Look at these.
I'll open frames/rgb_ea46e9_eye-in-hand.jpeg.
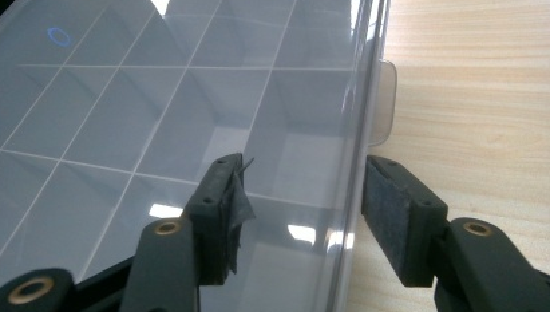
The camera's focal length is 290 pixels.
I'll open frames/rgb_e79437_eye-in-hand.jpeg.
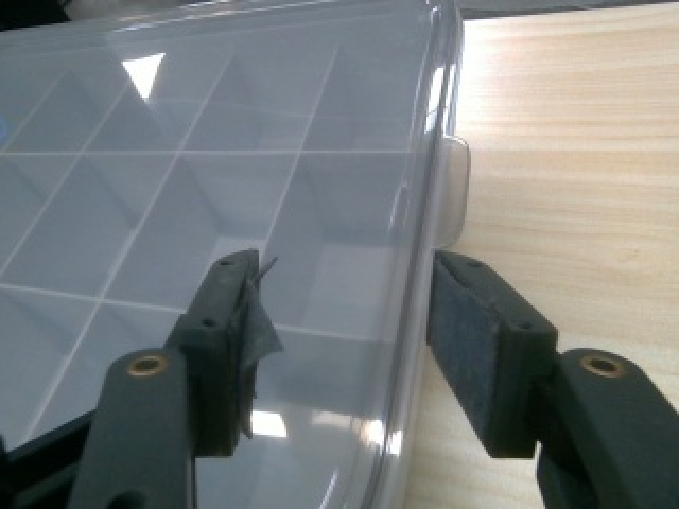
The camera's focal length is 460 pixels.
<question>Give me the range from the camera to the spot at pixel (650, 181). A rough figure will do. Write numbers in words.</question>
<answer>Two hundred twenty-six millimetres</answer>
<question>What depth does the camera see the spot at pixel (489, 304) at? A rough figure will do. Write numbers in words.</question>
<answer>Eighty-two millimetres</answer>
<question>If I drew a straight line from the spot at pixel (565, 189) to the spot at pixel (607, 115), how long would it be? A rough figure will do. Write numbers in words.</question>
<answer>Fifty-five millimetres</answer>
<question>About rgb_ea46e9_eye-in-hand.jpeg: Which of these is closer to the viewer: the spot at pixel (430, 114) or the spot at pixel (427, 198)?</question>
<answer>The spot at pixel (427, 198)</answer>
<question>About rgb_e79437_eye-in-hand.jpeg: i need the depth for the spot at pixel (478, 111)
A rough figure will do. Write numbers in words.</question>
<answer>Two hundred seventy millimetres</answer>
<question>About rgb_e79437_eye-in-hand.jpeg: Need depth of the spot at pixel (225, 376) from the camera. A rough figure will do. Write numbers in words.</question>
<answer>Seventy-three millimetres</answer>
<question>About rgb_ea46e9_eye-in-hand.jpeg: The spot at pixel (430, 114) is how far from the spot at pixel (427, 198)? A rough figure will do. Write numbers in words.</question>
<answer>One hundred fifty-four millimetres</answer>
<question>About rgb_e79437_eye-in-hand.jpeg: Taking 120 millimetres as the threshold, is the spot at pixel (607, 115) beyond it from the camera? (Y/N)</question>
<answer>Y</answer>
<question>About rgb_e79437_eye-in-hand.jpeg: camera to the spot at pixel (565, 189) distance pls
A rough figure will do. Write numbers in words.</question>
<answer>Two hundred thirty-two millimetres</answer>
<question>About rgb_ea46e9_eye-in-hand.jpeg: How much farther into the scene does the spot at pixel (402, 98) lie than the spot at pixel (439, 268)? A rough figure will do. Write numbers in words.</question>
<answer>One hundred forty-six millimetres</answer>
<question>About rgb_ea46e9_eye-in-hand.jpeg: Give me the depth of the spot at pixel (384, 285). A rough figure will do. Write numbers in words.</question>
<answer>One hundred sixty-four millimetres</answer>
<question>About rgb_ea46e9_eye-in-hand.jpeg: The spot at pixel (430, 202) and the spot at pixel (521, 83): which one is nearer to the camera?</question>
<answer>The spot at pixel (430, 202)</answer>
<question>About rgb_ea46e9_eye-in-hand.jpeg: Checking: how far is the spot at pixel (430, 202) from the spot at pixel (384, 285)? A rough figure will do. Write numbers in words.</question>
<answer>One hundred fifteen millimetres</answer>
